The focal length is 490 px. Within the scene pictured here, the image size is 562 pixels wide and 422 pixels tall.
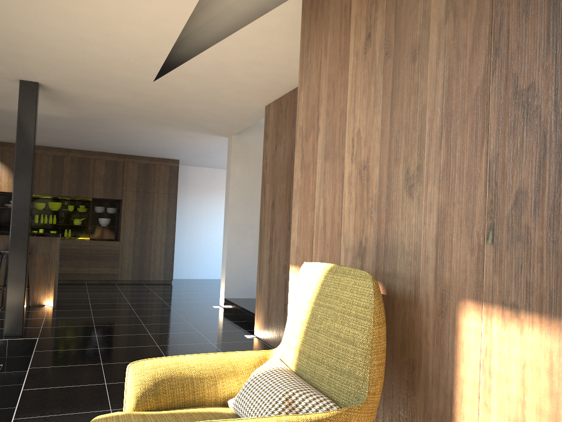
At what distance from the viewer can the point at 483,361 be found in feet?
4.94

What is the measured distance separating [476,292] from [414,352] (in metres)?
0.39

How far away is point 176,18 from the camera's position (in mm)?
3448

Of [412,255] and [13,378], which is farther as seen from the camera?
[13,378]

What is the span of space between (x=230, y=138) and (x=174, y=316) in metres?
2.90

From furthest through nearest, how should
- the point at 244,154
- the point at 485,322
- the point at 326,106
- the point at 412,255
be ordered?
the point at 244,154
the point at 326,106
the point at 412,255
the point at 485,322

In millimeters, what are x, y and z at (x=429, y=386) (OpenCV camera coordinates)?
(526, 598, 1725)

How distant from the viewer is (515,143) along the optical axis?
144cm

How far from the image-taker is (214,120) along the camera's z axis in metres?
6.61

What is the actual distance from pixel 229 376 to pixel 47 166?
893cm

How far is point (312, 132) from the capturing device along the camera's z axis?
2703 mm

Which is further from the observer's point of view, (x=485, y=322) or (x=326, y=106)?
(x=326, y=106)

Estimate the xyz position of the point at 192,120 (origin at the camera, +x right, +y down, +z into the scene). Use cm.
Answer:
(-121, -134, 671)

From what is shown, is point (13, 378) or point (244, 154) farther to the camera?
point (244, 154)

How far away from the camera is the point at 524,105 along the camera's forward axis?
1420 millimetres

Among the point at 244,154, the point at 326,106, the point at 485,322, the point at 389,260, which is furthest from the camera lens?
the point at 244,154

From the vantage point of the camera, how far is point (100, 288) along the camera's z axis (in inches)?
362

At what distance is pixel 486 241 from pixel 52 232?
10.1 m

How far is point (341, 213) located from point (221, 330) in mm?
3902

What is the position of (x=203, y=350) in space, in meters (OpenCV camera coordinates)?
(-0.77, 1.33, 4.88)

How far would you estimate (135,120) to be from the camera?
22.4 feet

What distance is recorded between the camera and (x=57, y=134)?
8.26 meters

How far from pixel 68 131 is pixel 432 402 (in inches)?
303
